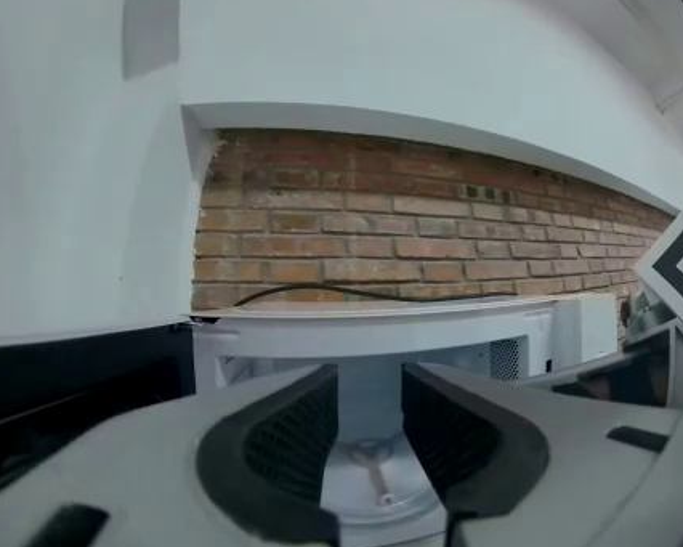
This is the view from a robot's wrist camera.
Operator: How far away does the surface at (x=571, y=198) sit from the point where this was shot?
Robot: 66.6 centimeters
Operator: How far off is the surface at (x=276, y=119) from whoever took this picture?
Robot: 48.8 centimeters
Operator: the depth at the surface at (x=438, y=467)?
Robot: 8.1 centimeters
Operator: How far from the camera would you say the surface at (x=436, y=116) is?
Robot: 46.0 centimeters
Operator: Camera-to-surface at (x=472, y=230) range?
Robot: 60.5 centimeters
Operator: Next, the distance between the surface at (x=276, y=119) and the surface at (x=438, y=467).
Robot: 62.4 centimeters
